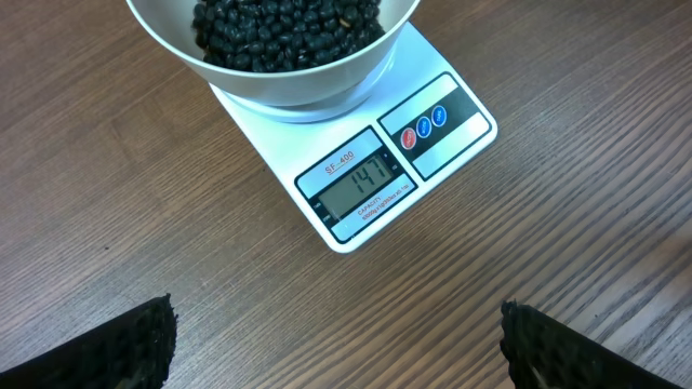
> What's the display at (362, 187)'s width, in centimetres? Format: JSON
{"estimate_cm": 2.0}
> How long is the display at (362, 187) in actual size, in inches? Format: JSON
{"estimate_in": 2.0}
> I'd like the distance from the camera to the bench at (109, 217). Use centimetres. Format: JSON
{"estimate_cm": 25.2}
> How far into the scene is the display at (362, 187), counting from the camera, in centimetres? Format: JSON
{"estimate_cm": 24.1}
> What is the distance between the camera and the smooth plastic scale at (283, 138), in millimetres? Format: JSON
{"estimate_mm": 244}
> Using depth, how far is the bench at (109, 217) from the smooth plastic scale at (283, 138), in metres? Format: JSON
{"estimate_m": 0.140}
